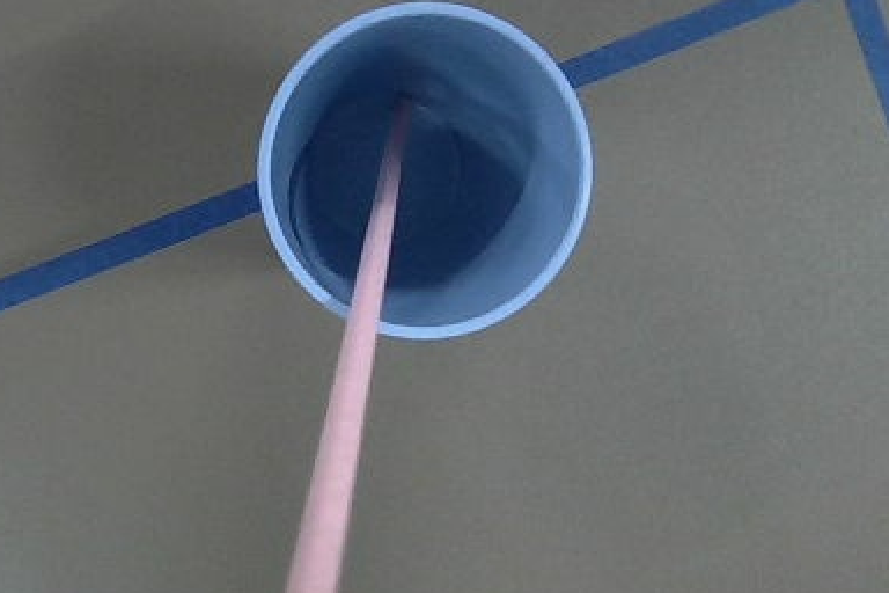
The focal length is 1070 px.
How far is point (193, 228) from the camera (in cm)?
35.6
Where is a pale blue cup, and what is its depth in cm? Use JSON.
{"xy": [498, 167], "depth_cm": 31.9}
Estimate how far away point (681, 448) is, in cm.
36.5
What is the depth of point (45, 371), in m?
0.358
